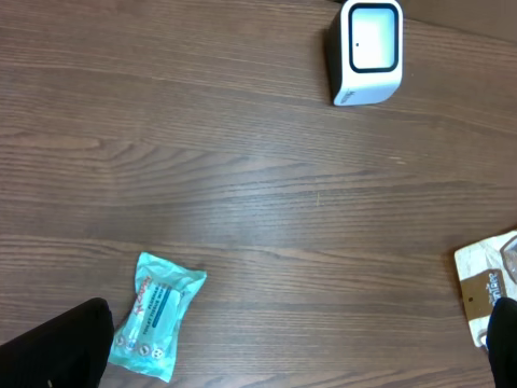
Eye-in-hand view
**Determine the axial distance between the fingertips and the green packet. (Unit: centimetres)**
25.3

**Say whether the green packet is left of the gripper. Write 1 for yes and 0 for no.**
1

